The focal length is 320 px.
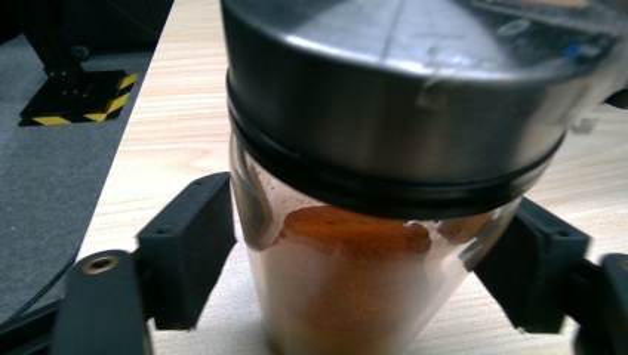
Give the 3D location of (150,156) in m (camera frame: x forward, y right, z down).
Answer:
(0.207, -0.106, -0.014)

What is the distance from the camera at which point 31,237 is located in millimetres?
828

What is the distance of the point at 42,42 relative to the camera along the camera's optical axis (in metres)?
1.029

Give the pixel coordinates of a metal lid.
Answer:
(393, 89)

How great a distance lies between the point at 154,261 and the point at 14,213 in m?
1.131

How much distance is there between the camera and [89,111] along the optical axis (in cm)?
110.6

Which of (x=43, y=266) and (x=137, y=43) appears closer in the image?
(x=43, y=266)

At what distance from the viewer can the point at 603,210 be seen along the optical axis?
18.3 centimetres

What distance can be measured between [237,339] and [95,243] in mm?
89

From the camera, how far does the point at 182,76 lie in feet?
0.886

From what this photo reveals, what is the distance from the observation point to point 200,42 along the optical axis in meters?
0.316

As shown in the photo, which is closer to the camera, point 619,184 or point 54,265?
point 619,184

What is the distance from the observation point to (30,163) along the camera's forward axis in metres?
1.001

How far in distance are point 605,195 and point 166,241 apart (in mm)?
239

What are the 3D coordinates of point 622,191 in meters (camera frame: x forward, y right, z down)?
(0.193, 0.186, 0.008)

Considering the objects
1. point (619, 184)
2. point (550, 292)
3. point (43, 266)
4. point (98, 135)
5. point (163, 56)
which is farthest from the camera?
point (98, 135)

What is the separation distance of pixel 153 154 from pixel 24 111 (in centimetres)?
128.2

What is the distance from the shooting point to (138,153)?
208 millimetres
